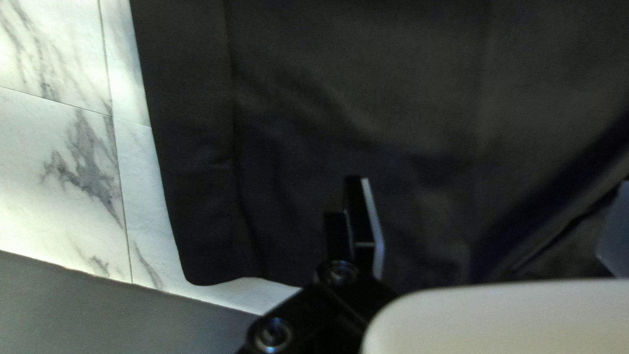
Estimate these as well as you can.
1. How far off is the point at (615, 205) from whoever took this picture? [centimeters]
roughly 14.3 cm
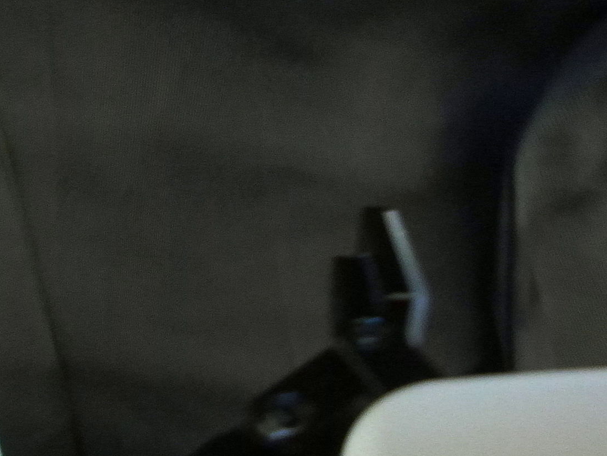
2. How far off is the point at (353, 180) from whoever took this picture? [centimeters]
roughly 18.9 cm
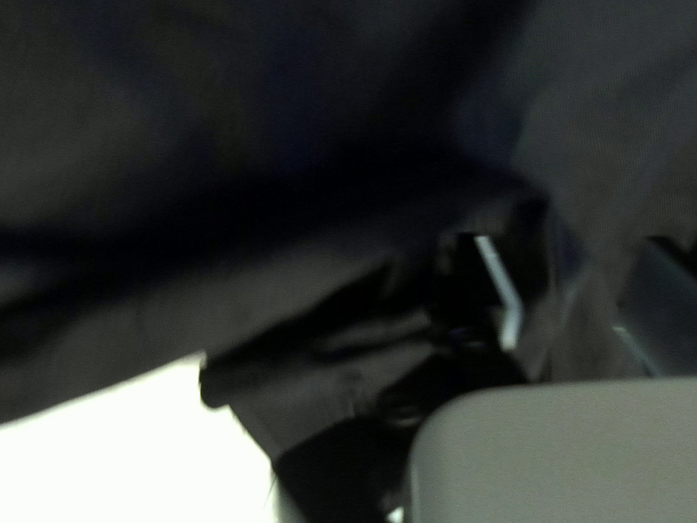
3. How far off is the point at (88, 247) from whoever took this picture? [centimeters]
roughly 15.3 cm
